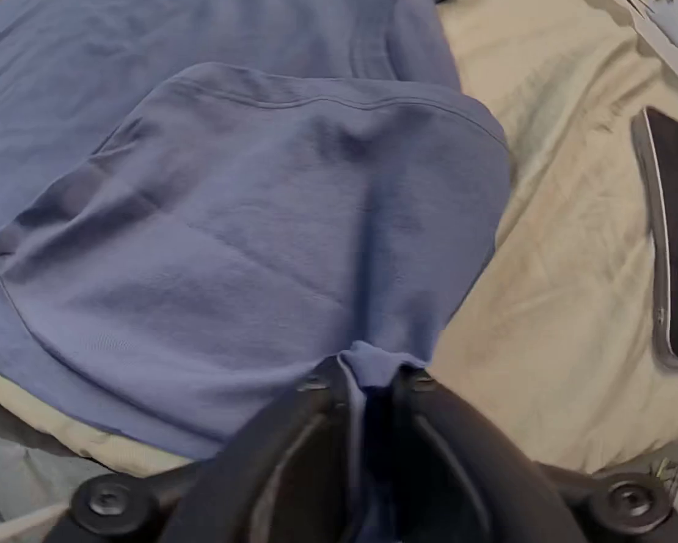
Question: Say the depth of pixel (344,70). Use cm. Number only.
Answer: 16.7

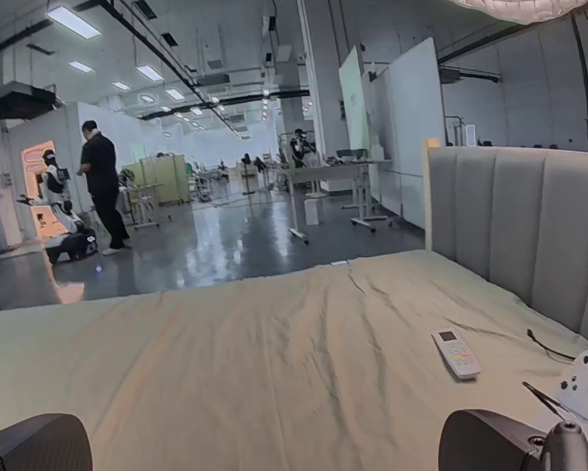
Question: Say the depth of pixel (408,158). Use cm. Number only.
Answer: 312.8

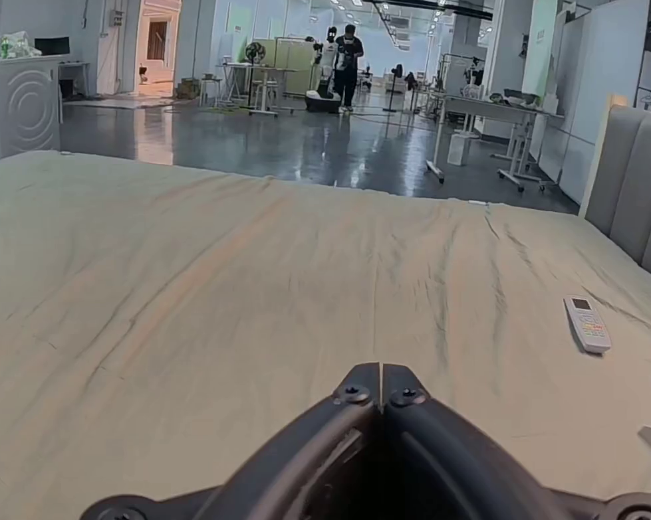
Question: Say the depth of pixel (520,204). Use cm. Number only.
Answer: 260.2

